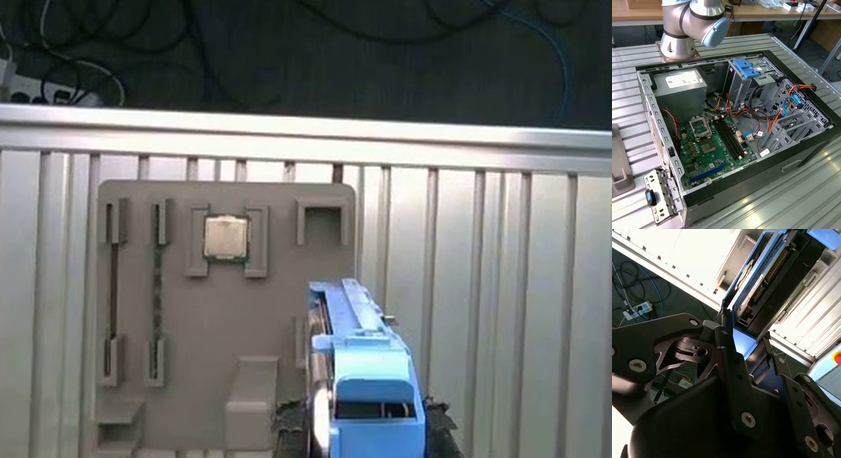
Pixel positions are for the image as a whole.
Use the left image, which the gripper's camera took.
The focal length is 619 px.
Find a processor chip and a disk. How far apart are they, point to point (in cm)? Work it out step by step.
Processor chip: at (224, 236), depth ≈ 48.4 cm
Disk: at (368, 433), depth ≈ 13.3 cm
Gap across the image ≈ 9.1 cm
Depth gap = 48.4 − 13.3 = 35.1 cm
Total distance = √(gap across the image² + depth gap²) = √(9.1² + 35.1²) = 36.3 cm
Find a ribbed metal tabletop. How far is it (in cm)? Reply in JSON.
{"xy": [575, 287], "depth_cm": 51.5}
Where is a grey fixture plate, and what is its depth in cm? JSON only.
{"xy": [178, 346], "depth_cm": 49.5}
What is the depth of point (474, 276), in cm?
51.2
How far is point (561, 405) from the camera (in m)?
0.514
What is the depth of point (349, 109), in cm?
131.4
